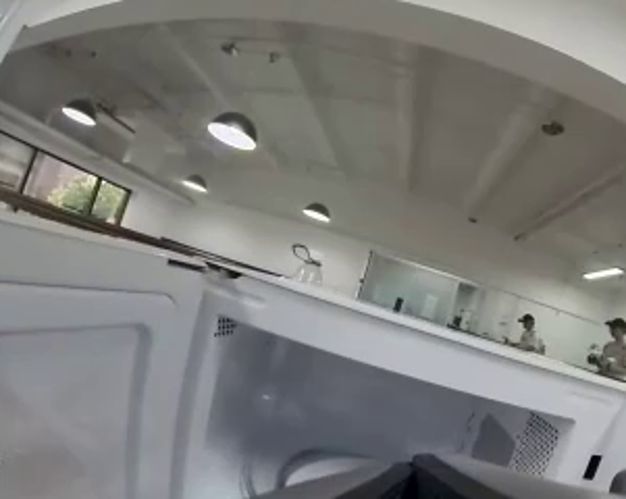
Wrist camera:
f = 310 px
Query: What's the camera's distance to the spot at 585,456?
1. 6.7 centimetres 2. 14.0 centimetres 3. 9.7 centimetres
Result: 2
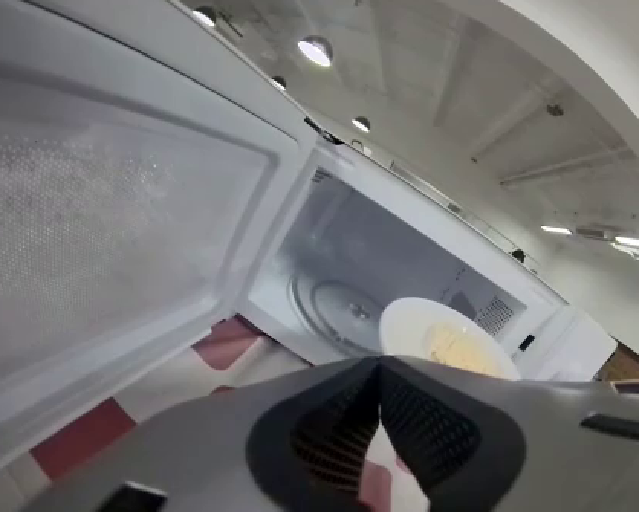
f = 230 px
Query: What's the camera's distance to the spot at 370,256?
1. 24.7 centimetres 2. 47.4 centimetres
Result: 2
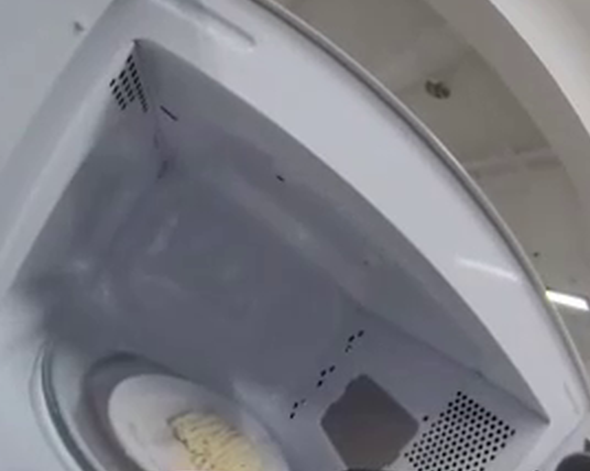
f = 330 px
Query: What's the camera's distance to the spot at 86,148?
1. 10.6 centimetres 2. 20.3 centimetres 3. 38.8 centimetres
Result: 1
